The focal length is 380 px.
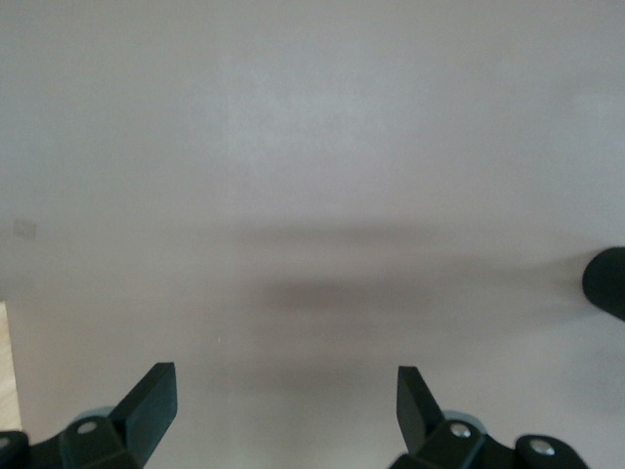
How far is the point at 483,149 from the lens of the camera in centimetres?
49.1

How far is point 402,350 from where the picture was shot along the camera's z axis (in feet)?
1.782

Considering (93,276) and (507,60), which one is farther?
(93,276)

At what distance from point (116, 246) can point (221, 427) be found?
0.308m

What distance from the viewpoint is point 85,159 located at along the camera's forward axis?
19.43 inches

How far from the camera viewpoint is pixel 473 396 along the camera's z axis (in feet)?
1.829

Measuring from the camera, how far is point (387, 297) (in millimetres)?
528

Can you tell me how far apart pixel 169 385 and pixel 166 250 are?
401 millimetres

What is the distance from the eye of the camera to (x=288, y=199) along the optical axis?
50.3cm

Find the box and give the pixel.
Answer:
(8, 362)

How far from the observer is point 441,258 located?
0.518 meters

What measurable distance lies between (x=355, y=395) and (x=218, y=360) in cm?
20.8

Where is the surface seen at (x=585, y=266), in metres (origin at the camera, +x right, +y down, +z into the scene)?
(0.376, 0.042, 0.520)

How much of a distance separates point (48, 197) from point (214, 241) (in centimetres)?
23.0

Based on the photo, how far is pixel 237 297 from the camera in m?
0.528

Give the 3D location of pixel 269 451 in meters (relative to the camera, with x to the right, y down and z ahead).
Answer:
(-0.070, 0.330, 0.574)

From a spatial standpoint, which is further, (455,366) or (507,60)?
(455,366)
